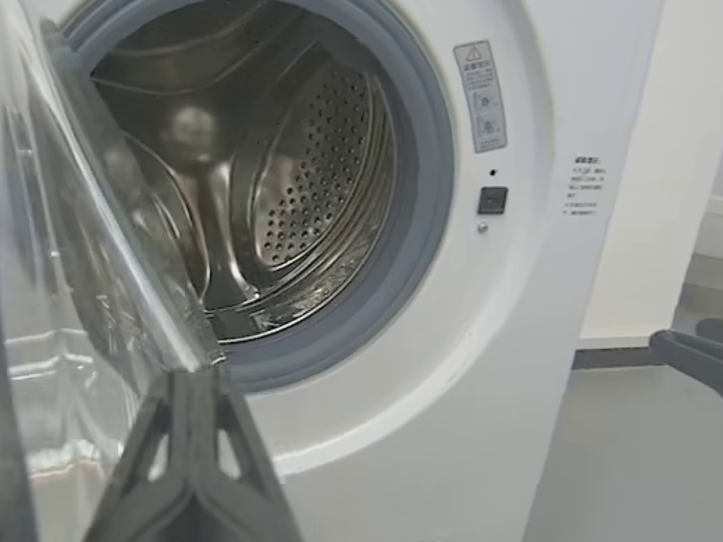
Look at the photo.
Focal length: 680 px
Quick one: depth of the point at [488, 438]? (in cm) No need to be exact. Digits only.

65

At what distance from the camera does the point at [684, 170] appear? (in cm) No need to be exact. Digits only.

138

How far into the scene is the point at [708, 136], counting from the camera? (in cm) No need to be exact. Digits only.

137

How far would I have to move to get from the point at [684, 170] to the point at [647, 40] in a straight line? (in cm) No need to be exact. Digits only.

90

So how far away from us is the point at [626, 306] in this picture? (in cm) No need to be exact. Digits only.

144

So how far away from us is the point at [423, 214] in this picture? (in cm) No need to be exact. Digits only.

58

